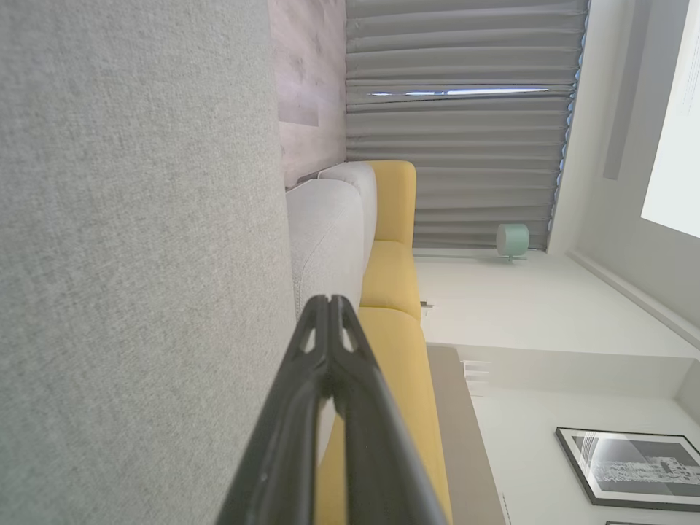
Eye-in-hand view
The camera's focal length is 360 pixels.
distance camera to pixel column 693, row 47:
233.4 centimeters
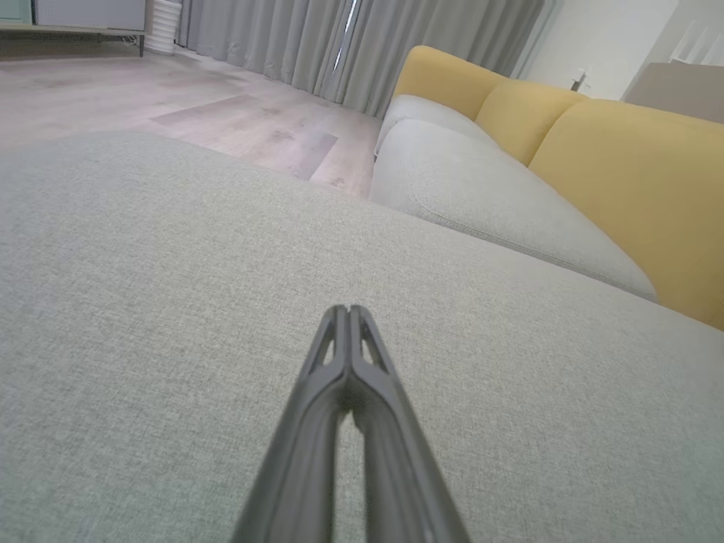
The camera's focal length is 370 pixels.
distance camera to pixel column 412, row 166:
87.0 centimeters
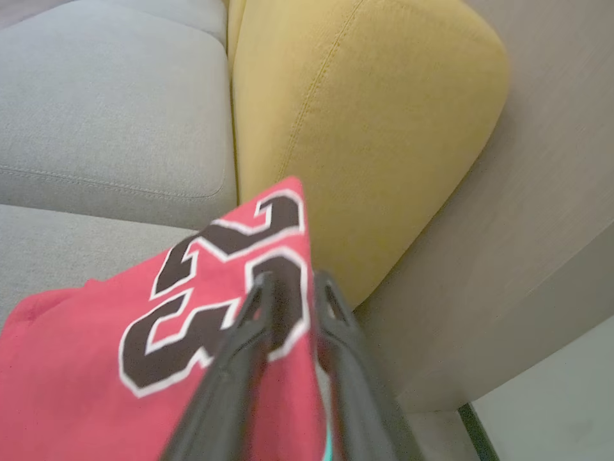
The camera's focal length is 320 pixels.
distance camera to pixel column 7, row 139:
41.7 centimeters
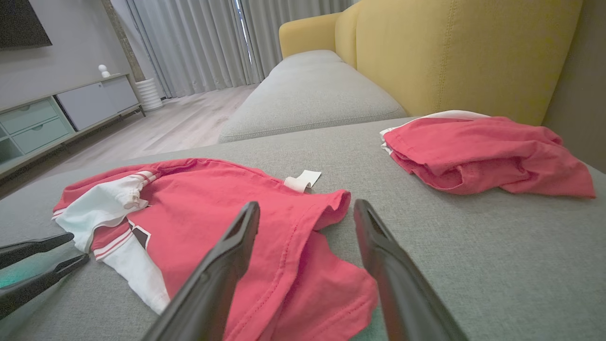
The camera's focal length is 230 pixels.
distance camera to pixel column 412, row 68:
62.4 centimeters
